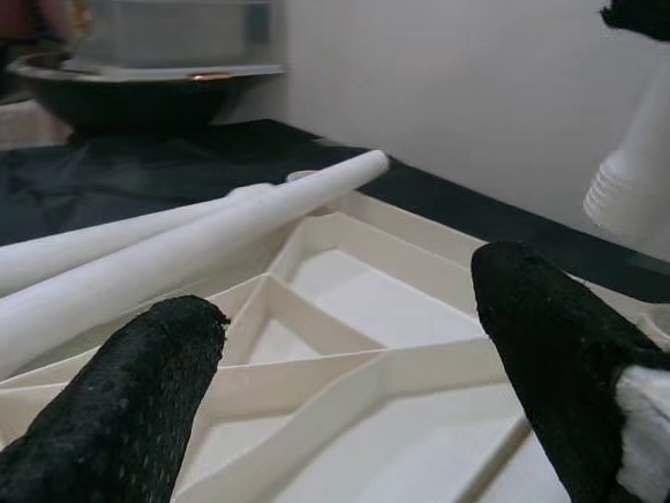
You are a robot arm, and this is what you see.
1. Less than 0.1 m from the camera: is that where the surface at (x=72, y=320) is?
no
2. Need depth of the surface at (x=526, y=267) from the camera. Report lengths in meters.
about 0.090 m
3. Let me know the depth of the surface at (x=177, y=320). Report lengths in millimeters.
about 83 mm
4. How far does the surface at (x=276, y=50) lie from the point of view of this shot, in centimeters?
about 75.1 cm
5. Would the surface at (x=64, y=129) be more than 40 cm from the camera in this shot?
yes
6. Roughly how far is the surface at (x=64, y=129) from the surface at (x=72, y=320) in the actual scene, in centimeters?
about 58.5 cm
